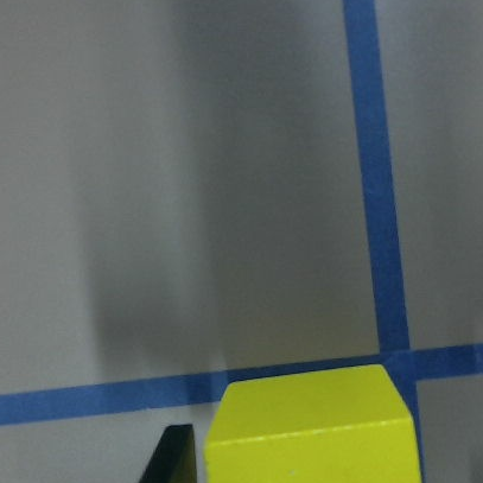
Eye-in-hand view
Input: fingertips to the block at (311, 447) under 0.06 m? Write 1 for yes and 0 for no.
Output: 1
